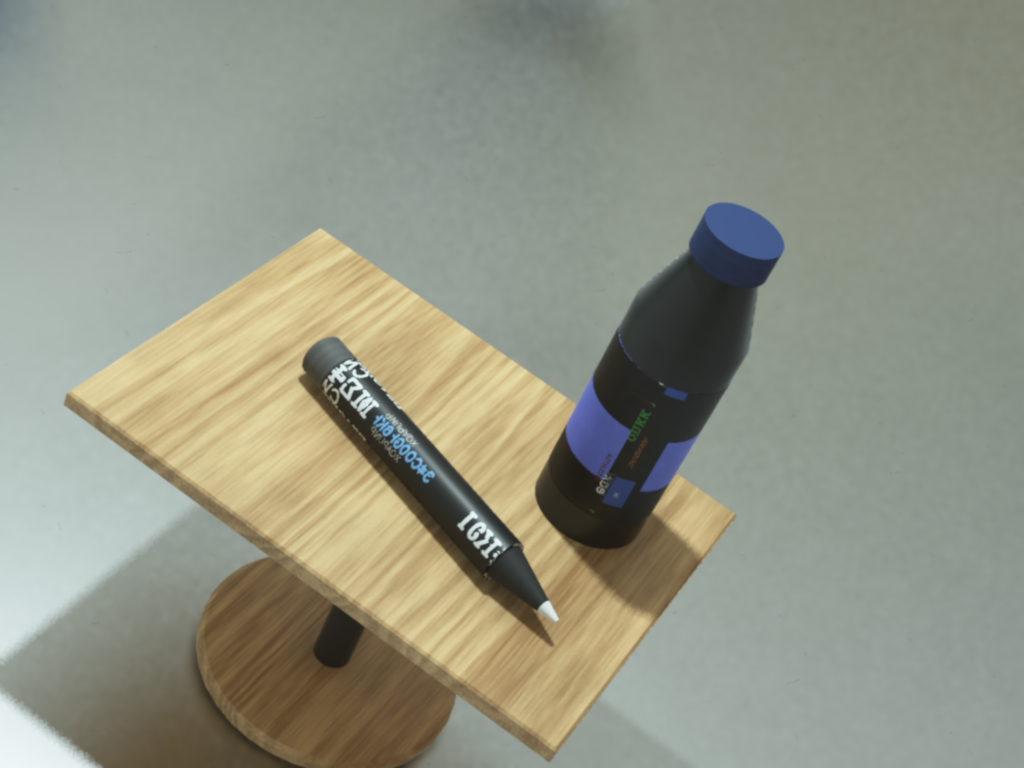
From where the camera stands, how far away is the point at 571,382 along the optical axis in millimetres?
956

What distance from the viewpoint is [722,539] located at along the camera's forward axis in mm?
906

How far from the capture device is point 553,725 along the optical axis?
59.6 centimetres

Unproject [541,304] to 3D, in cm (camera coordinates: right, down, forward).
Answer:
(1.7, -4.5, 99.9)

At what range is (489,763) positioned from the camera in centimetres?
74.4

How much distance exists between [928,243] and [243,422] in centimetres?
69.8

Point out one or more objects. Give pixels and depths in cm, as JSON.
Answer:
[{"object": "marker", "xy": [424, 471], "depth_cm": 64.2}]

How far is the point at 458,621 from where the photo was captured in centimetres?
61.6

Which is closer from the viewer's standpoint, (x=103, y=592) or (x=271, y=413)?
(x=271, y=413)

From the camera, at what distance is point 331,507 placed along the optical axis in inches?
24.95

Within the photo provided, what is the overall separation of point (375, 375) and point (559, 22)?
62.4 centimetres

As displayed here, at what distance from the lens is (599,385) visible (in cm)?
63.7

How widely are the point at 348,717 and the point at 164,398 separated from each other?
16.6 cm

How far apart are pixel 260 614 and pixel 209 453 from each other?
0.450 feet

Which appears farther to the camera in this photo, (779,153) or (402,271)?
(779,153)

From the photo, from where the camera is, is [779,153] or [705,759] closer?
[705,759]

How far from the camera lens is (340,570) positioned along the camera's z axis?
613mm

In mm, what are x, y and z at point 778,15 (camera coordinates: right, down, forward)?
(214, -295, 1403)
